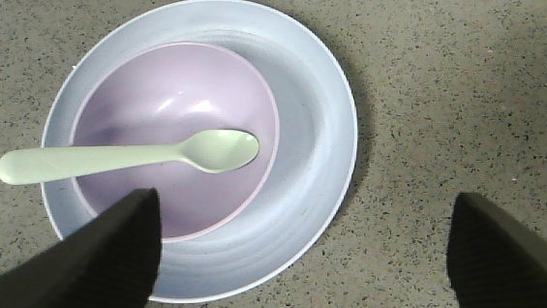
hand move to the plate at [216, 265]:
left by 5.8cm, then down by 13.7cm, then forward by 15.1cm
